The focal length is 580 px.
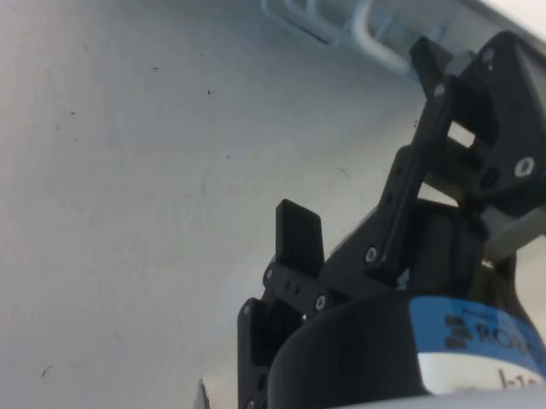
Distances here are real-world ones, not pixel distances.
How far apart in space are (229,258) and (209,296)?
0.045 metres

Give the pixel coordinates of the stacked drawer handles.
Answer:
(333,15)

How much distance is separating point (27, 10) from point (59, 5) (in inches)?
0.97

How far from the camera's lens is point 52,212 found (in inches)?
20.40

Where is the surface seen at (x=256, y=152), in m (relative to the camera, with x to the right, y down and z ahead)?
(-0.015, -0.047, 0.522)

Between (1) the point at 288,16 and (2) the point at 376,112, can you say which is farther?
(2) the point at 376,112

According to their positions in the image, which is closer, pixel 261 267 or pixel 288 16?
pixel 288 16

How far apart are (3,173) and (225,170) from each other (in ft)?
0.613

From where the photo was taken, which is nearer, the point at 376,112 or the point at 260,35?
the point at 260,35

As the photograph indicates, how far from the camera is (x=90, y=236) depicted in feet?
1.744

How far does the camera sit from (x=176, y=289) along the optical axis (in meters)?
0.564

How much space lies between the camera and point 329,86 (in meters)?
0.508

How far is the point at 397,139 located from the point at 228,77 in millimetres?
164

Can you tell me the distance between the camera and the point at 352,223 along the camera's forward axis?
1.839 feet

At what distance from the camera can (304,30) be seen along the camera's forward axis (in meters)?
0.487

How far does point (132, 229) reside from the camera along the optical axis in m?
0.534

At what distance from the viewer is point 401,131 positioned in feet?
1.742

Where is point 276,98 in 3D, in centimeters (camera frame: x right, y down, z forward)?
(0.3, -9.2, 50.6)
